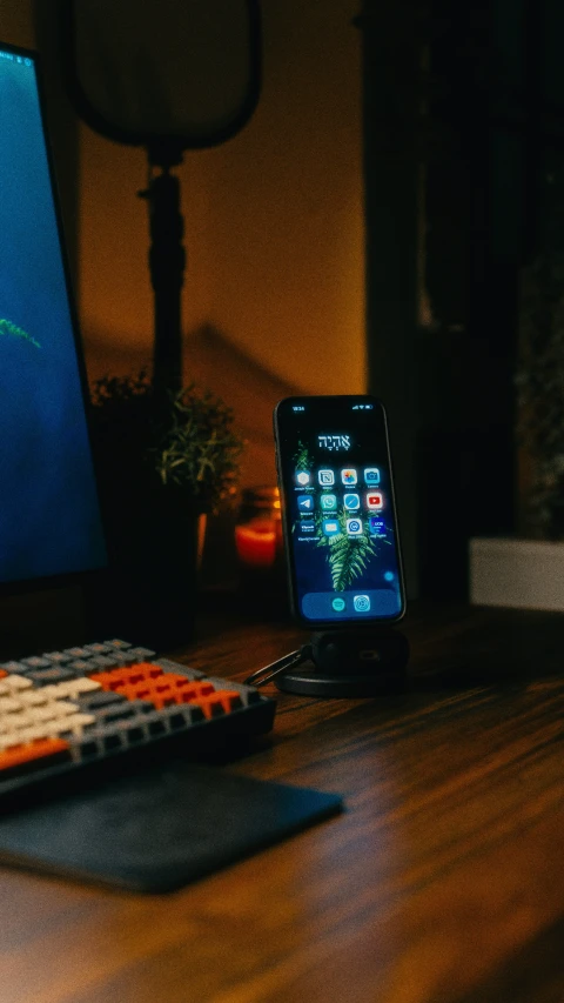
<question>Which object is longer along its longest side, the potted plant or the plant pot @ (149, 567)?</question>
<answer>the potted plant</answer>
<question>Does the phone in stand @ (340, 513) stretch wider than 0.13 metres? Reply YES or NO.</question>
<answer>NO</answer>
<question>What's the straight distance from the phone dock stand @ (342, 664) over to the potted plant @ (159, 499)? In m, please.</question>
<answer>around 0.19 metres</answer>
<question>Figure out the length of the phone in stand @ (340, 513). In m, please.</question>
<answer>around 0.16 metres</answer>
